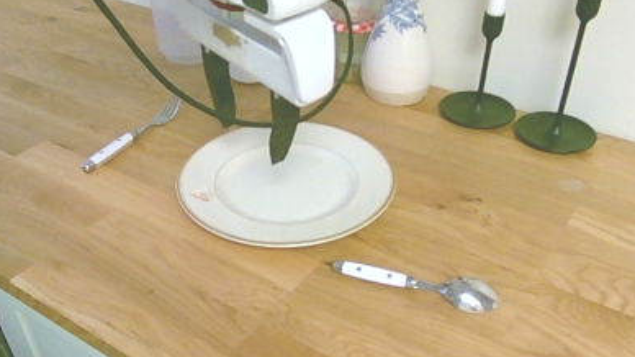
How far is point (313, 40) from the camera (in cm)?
51.4
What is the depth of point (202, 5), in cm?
60.0
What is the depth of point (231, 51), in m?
0.595
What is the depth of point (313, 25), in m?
0.513
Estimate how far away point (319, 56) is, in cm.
52.5
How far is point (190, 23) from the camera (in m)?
0.632
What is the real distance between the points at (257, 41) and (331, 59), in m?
0.069
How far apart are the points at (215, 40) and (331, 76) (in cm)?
13.5
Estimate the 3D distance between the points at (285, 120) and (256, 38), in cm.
8.1
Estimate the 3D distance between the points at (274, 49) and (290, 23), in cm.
4.0
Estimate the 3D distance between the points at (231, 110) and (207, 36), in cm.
9.0
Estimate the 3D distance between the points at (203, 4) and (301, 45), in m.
0.145
